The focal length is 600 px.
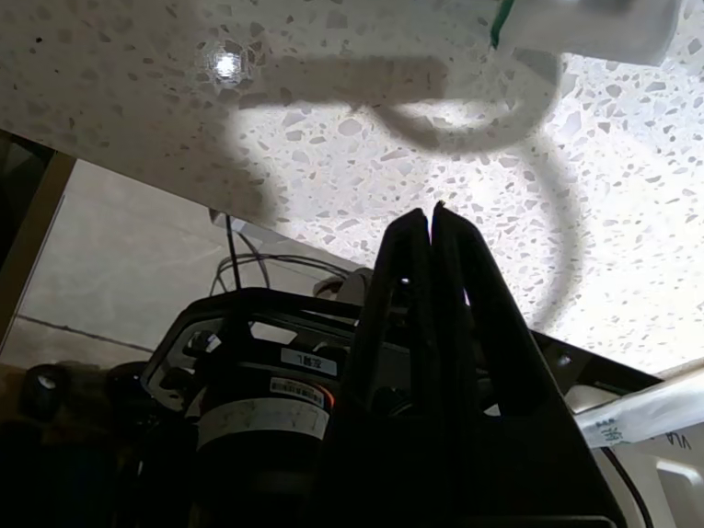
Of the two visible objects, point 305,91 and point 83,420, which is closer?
point 305,91

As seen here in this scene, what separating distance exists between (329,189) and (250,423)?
0.690ft

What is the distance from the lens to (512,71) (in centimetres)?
14.5

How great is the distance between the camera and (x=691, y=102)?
15.4 cm

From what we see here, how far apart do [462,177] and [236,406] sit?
0.759 ft

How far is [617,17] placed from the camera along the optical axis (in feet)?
0.31

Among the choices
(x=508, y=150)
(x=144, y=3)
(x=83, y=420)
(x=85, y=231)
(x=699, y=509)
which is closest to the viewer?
(x=144, y=3)

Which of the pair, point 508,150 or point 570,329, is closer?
point 508,150

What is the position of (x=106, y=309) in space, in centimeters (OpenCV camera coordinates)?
(-59.6, 11.0, 148.9)

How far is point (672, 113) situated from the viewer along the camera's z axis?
0.16 metres

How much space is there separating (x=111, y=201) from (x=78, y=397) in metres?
0.77

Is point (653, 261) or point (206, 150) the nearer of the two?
point (206, 150)

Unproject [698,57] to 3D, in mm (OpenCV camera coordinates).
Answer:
(86, -52, 143)

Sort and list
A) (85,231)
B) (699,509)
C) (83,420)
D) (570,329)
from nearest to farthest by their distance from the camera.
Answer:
(570,329) → (699,509) → (85,231) → (83,420)

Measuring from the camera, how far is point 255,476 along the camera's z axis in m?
0.33

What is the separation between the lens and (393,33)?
5.39 inches

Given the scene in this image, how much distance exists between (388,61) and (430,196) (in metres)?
0.05

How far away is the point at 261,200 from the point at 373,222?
3.5 cm

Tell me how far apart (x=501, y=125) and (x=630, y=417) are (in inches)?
7.43

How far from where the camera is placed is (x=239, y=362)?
35.8 cm

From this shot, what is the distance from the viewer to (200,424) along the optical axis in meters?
0.37

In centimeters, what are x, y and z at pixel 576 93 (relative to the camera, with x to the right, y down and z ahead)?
(5.8, -4.4, 15.1)

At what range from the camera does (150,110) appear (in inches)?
5.97
